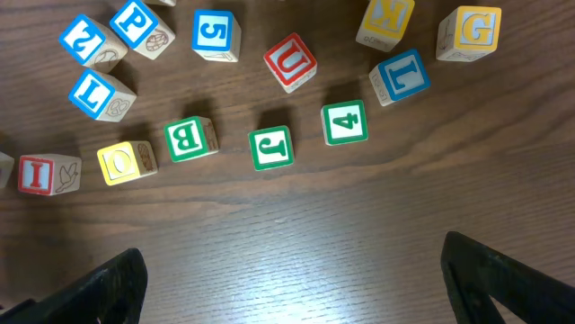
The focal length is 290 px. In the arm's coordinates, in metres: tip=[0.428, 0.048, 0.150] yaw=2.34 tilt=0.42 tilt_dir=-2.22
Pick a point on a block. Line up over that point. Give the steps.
Block: pixel (290, 59)
Going straight down, the gripper lands at: (297, 199)
Gap right in the image ≈ -0.005 m
Gap up in the image ≈ 0.108 m
Image right, in the arm's axes = (cos(yaw), sin(yaw)) = (cos(2.34), sin(2.34)) = (-0.696, 0.718)
Image up, in the arm's axes = (-sin(yaw), cos(yaw)) = (-0.718, -0.696)
Move = gap right · image right + gap up · image up = -0.005 · (-0.696, 0.718) + 0.108 · (-0.718, -0.696) = (-0.074, -0.079) m
Goal = tip + move = (0.428, 0.048) + (-0.074, -0.079) = (0.354, -0.031) m
Length of the move = √((-0.074)² + (-0.079)²) = 0.108 m
Lined up before the move (within 0.02 m)? 0.108 ≥ 0.02, so no
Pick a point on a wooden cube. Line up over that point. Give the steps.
Wooden cube: pixel (50, 171)
Going straight down, the gripper lands at: (297, 199)
Gap right in the image ≈ -0.199 m
Gap up in the image ≈ 0.023 m
Image right, in the arm's axes = (cos(yaw), sin(yaw)) = (cos(2.34), sin(2.34)) = (-0.696, 0.718)
Image up, in the arm's axes = (-sin(yaw), cos(yaw)) = (-0.718, -0.696)
Move = gap right · image right + gap up · image up = -0.199 · (-0.696, 0.718) + 0.023 · (-0.718, -0.696) = (0.122, -0.159) m
Goal = tip + move = (0.428, 0.048) + (0.122, -0.159) = (0.550, -0.111) m
Length of the move = √(0.122² + (-0.159)²) = 0.200 m
Lined up before the move (within 0.02 m)? 0.200 ≥ 0.02, so no
